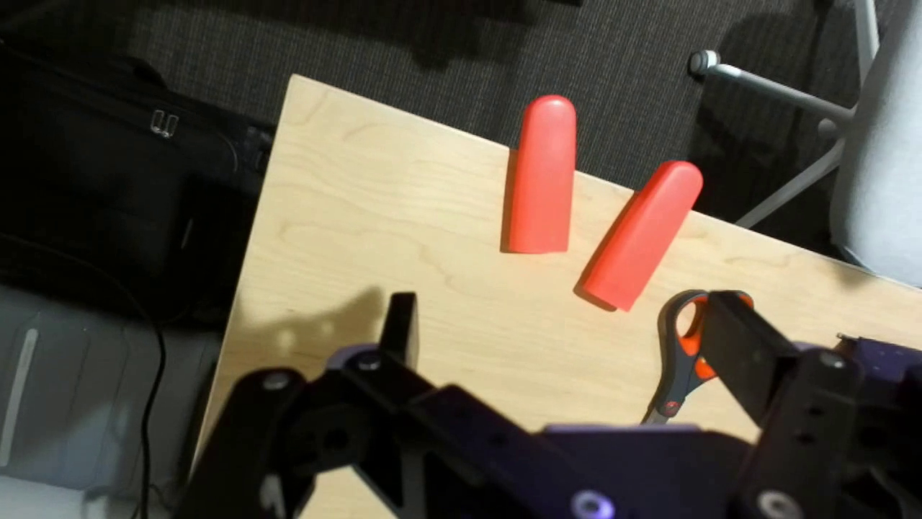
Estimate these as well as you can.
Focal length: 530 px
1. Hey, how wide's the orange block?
4.5 centimetres
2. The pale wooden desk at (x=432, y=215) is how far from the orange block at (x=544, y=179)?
8.1 centimetres
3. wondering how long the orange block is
10.8 centimetres
